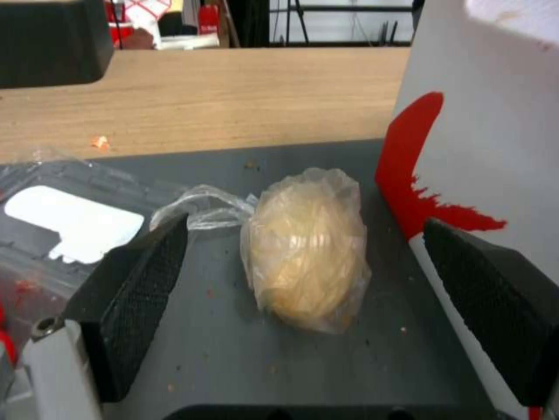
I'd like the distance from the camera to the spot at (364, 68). 45.9 centimeters.
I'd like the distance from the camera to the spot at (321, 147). 31.7 centimeters.
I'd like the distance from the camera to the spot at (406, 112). 21.9 centimeters.
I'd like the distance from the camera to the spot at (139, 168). 28.4 centimeters.
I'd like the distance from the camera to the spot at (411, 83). 21.1 centimeters.
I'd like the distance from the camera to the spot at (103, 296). 7.3 centimeters.
